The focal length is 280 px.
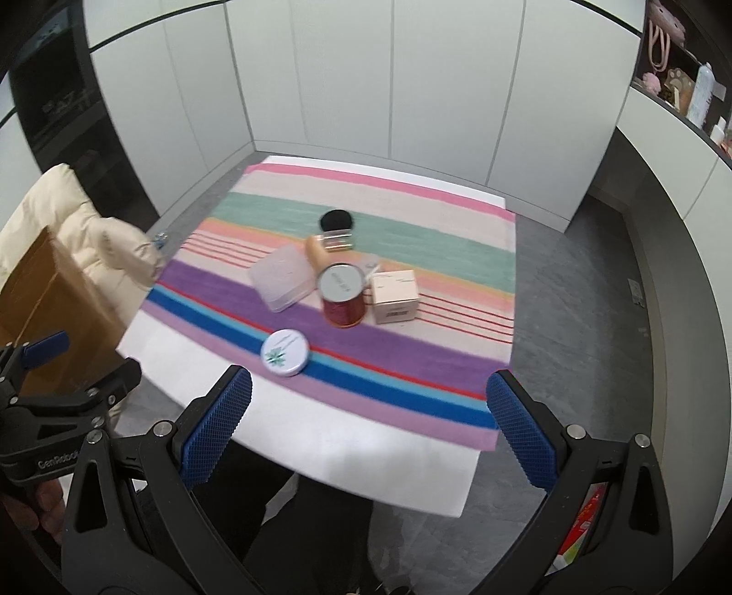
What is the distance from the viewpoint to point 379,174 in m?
0.540

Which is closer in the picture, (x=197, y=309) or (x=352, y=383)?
(x=352, y=383)

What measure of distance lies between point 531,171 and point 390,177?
2.680 ft

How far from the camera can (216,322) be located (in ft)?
1.163

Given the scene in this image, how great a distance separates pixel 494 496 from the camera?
57.3 centimetres

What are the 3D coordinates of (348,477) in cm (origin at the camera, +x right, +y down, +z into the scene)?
(-1.9, 19.9, 25.0)

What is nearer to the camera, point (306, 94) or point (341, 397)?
point (341, 397)

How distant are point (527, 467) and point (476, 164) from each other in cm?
124.1

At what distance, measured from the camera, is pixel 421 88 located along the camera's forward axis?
89.8cm

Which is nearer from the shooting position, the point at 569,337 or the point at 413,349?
the point at 413,349

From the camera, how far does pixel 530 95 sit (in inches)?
28.16

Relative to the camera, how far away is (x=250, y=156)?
4.898 ft

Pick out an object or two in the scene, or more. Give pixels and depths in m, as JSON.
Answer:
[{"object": "tin", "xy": [285, 353], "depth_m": 0.314}]

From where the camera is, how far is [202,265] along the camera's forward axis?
414mm

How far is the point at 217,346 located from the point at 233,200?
0.317 metres

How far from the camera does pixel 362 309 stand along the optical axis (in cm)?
34.3

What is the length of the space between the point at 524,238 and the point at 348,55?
1.087m

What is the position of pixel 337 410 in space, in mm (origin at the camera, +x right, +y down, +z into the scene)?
(-32, 135, 293)
